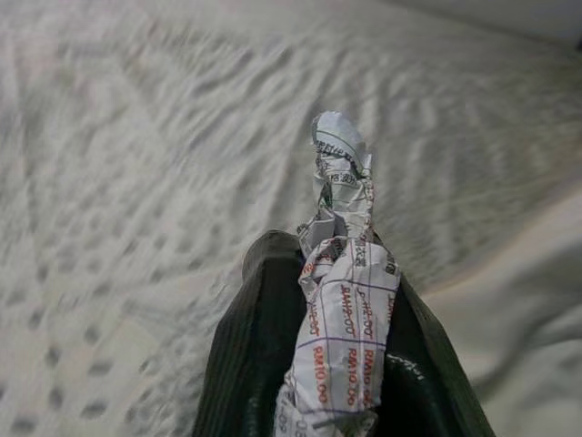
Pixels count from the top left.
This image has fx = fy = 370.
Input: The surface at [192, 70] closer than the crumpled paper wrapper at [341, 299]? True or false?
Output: false
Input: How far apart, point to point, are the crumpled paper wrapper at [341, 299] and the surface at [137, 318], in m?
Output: 0.137 m
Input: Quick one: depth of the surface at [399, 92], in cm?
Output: 44.1 cm
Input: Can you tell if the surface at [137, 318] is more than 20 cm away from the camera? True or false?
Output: false
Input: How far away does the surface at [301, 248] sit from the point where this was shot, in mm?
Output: 75 mm
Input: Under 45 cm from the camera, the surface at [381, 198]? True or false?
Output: true
